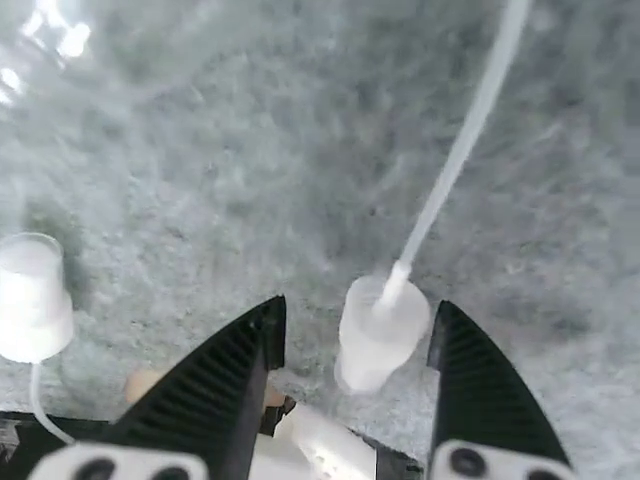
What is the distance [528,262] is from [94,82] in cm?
11.5

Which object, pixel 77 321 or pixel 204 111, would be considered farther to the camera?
pixel 77 321

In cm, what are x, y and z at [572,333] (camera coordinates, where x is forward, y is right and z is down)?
(13.6, 7.3, 2.8)

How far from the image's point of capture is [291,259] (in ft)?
0.428

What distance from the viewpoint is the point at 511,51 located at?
8.6 centimetres

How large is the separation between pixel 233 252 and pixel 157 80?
2.02 inches

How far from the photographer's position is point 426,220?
11.5 centimetres

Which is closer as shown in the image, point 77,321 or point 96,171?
point 96,171

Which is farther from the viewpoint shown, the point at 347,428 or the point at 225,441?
the point at 347,428

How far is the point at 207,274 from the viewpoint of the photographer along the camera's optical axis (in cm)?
14.1

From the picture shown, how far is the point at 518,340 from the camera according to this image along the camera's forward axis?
14.1cm

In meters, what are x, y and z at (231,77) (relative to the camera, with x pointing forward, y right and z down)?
(0.097, -0.021, -0.035)

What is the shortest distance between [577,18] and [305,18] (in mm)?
50

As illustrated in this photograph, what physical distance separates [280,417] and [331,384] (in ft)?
0.090

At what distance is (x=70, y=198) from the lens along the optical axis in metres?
0.127

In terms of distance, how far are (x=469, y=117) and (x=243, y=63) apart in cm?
4.9

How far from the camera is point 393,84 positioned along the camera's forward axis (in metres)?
0.093

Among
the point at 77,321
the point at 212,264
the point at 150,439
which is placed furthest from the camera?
the point at 77,321

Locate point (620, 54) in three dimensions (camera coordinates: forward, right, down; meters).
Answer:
(0.084, 0.054, -0.035)

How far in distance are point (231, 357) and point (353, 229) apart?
1.76 inches

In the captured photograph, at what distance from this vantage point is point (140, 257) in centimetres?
14.0

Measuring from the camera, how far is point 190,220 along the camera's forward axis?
0.414ft

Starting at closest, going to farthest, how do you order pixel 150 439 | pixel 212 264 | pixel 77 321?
pixel 150 439, pixel 212 264, pixel 77 321
